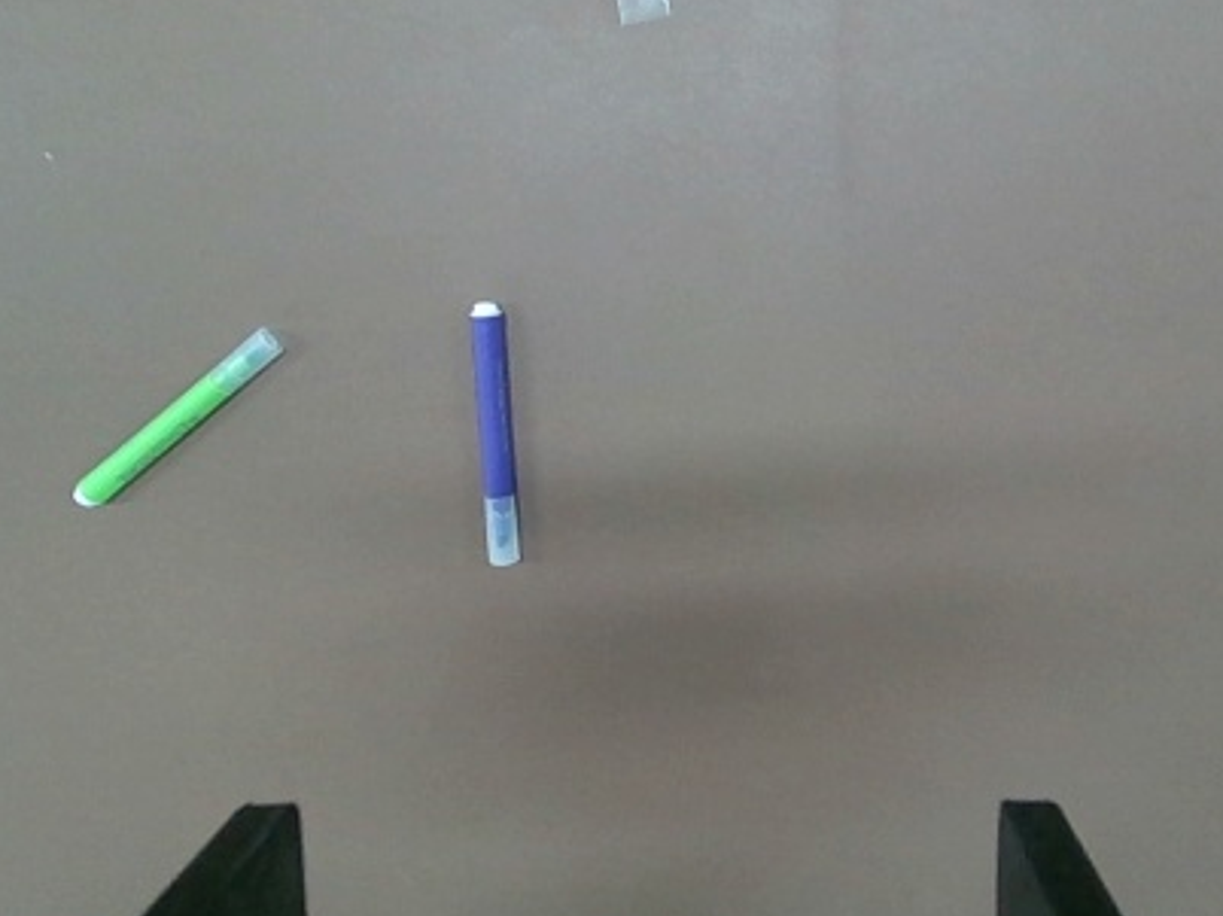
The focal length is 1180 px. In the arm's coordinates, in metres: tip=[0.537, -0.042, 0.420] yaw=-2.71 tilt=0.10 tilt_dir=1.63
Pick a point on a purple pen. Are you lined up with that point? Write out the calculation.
Purple pen: at (497, 433)
Going straight down, the gripper lands at: (738, 356)
Error right in the image ~ -0.120 m
Error up in the image ~ -0.036 m
Image right, in the arm's axes = (cos(yaw), sin(yaw)) = (cos(-2.71), sin(-2.71)) = (-0.908, -0.418)
Image up, in the arm's axes = (-sin(yaw), cos(yaw)) = (0.418, -0.908)
Move = error right * image right + error up * image up = -0.120 * (-0.908, -0.418) + (-0.036) * (0.418, -0.908) = (0.094, 0.083) m
Goal = tip + move = (0.537, -0.042) + (0.094, 0.083) = (0.631, 0.041) m
Length of the move = sqrt(0.094**2 + 0.083**2) = 0.125 m
Lined up (within 0.02 m)? 0.125 >= 0.02, so no
